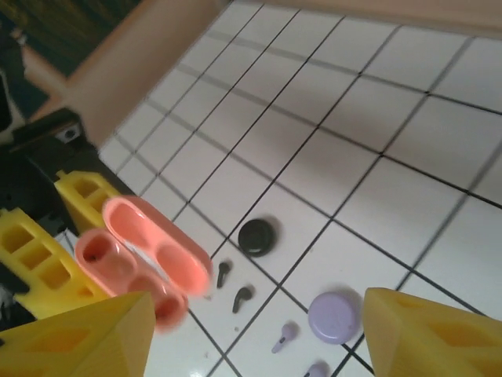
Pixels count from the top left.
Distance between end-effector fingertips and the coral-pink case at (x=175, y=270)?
60 millimetres.

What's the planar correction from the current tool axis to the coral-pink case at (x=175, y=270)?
37 millimetres left / 23 millimetres down.

